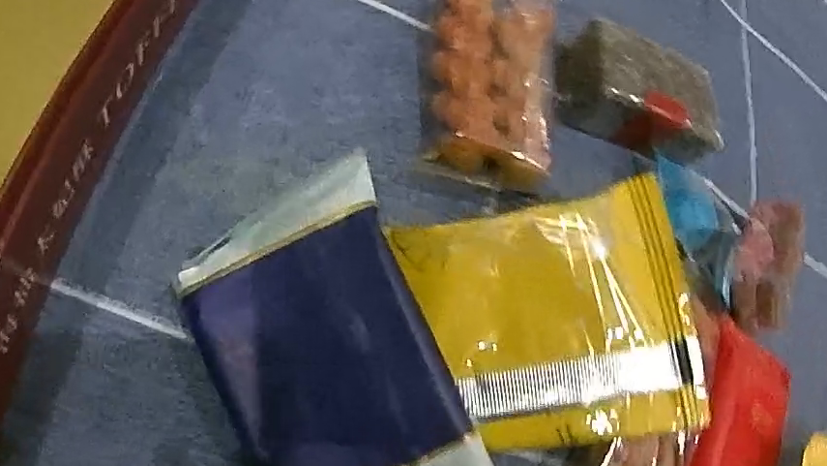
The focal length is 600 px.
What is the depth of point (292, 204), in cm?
14.0
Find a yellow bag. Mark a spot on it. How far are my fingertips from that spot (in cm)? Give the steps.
Where the fingertips would meet: pixel (345, 465), depth ≈ 13.1 cm
Yellow bag: pixel (559, 308), depth ≈ 15.1 cm
Ahead = object depth - fingertip depth = 15.1 - 13.1 = 2.0 cm
Right of the fingertips ≈ 5.7 cm
Down from the fingertips ≈ -3.5 cm
Distance = sqrt(ahead^2 + right^2 + down^2) = sqrt(2.0^2 + 5.7^2 + (-3.5)^2) = 7.0 cm
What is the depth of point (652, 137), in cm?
18.9
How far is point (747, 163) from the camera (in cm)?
22.2
